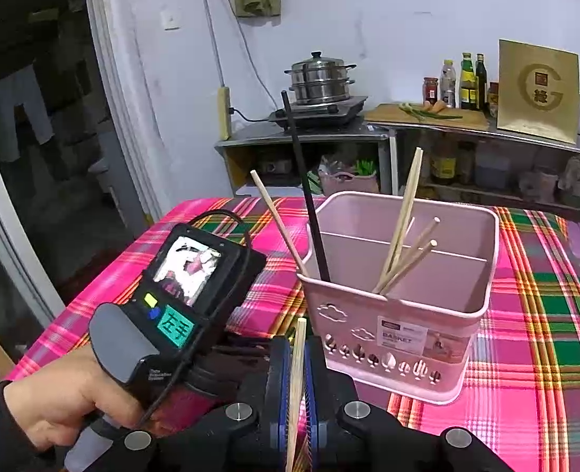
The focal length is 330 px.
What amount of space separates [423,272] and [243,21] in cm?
164.9

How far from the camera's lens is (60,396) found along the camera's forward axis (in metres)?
0.151

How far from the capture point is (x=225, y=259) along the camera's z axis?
20.3cm

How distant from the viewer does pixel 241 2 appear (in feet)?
4.271

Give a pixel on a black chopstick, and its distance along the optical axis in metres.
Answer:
[310,206], 0.252 metres

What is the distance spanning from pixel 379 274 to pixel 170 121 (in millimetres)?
1143

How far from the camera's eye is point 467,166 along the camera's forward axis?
1259mm

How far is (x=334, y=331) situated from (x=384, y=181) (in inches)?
38.67

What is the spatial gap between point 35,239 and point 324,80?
2.868m

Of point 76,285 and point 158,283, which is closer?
point 158,283

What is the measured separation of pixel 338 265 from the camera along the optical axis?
0.903ft

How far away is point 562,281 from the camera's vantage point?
0.309 meters

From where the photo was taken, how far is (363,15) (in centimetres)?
123.2

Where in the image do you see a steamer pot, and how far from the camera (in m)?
(322,79), 1.191 m

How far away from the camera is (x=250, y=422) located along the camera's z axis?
70 millimetres

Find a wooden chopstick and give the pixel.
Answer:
[290,418]

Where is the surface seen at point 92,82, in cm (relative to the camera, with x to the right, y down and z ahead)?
(-172.0, -138.5, 224.8)

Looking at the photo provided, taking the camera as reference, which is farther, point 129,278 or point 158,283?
point 129,278

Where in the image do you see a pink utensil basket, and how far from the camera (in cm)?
[401, 312], 20.9 cm

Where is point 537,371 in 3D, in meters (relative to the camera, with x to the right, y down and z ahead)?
(0.237, 0.123, 0.224)

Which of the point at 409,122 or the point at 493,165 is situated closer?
the point at 409,122
